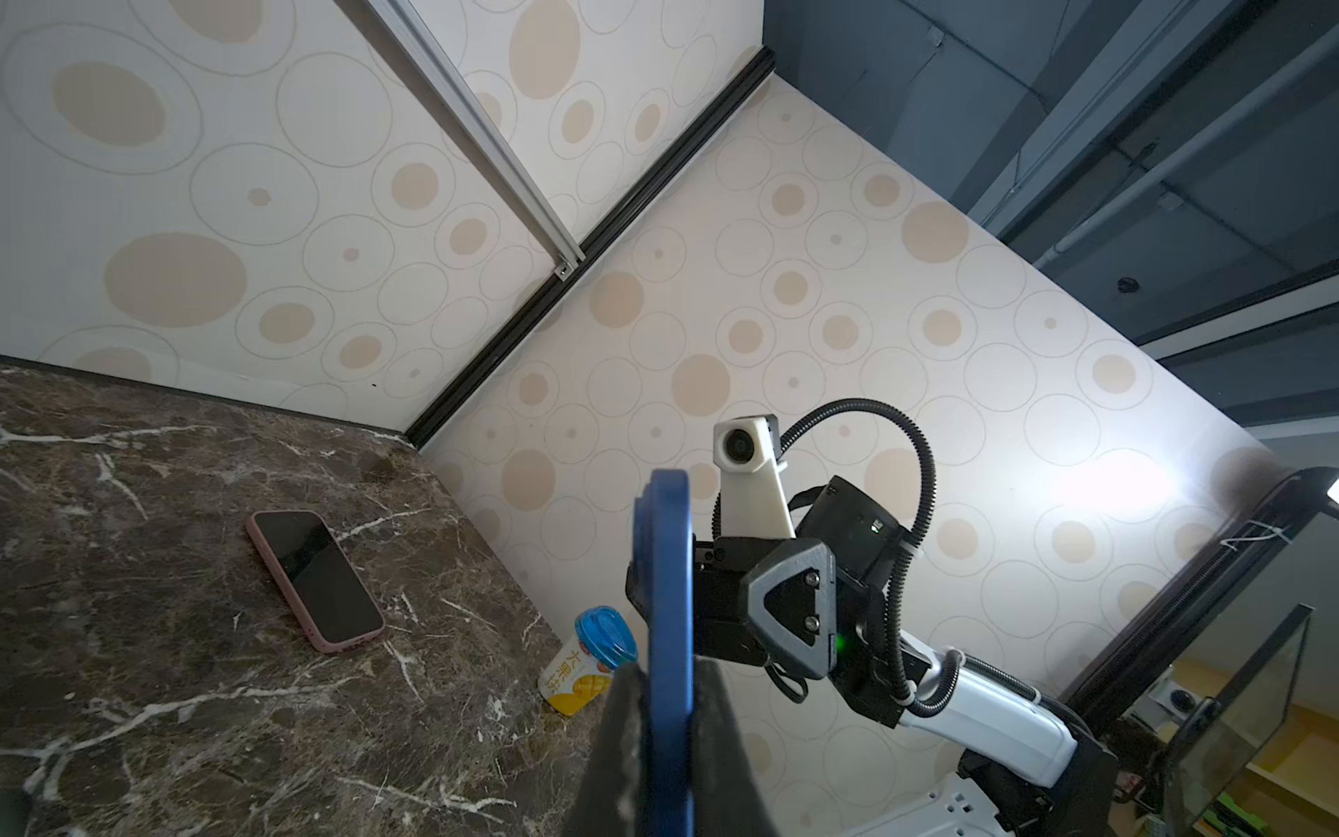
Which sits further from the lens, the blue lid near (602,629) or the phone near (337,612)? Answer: the blue lid
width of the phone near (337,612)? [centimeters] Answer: about 6.7 cm
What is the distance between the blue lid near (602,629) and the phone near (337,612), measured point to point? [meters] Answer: about 0.289 m
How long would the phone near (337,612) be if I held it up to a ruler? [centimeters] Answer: about 15.2 cm
